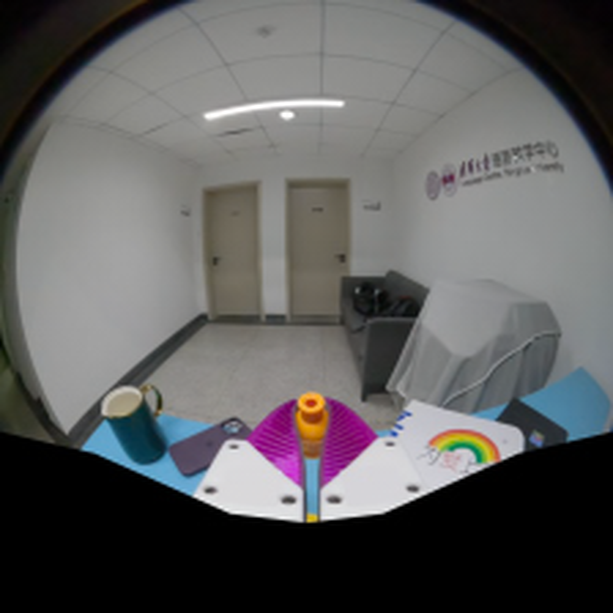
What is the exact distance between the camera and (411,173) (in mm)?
2394

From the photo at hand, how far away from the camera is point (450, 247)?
1.793m

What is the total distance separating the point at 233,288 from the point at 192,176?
1969 millimetres

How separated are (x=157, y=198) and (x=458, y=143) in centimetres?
319.0

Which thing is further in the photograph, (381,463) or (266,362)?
(266,362)

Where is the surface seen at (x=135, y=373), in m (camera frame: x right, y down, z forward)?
(-1.720, 0.680, 1.866)

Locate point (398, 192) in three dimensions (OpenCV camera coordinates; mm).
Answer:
(1284, -1590, 2936)

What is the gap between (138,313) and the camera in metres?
2.062

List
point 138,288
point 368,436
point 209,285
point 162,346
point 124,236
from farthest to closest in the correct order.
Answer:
1. point 209,285
2. point 162,346
3. point 138,288
4. point 124,236
5. point 368,436

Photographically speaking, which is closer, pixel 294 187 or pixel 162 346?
pixel 162 346

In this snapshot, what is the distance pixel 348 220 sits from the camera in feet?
10.750

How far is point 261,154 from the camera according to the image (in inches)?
113.93

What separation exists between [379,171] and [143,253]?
3.338 m

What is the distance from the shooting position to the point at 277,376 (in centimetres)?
216.2

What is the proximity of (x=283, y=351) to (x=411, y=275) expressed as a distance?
5.830ft

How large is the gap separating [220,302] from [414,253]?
2.970 meters

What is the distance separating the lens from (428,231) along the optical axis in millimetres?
2199

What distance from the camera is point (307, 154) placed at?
2991 millimetres

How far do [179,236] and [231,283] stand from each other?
1126 mm

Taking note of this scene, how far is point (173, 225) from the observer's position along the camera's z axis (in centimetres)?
273.3

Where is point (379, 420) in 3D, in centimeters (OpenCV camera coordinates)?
(51.8, 82.1, 152.9)

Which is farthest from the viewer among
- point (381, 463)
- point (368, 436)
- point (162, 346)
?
point (162, 346)
